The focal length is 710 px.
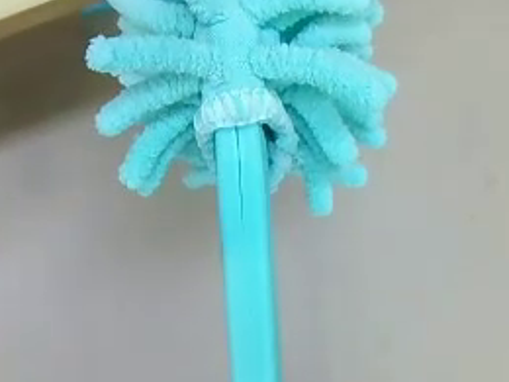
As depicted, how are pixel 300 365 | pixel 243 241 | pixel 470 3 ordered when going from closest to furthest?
pixel 243 241, pixel 300 365, pixel 470 3

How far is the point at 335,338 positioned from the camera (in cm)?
38.7

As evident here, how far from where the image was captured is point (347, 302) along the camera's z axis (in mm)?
391

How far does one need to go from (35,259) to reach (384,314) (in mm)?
197

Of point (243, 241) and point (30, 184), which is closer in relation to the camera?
point (243, 241)

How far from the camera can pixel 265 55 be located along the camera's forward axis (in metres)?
0.133

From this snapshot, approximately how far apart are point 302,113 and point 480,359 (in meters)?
0.301

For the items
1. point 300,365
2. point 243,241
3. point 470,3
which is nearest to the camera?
point 243,241

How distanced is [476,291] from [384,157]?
94mm

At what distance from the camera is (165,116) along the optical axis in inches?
5.63

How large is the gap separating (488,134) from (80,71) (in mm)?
244

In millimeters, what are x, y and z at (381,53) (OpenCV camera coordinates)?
(76, -83, 421)

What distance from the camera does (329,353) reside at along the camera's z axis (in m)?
0.385

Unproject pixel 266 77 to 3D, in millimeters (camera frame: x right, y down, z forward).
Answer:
(3, -22, 134)

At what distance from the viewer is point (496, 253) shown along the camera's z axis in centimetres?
40.6

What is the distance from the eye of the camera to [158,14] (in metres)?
0.139

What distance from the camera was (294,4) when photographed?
0.135 meters

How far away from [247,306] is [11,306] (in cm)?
28.1

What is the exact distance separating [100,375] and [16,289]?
0.067m

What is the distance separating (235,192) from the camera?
0.130m

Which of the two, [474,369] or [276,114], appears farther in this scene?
[474,369]

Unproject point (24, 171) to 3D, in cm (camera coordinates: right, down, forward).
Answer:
(-12.8, -1.3, 38.6)

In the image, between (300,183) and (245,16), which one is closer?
(245,16)
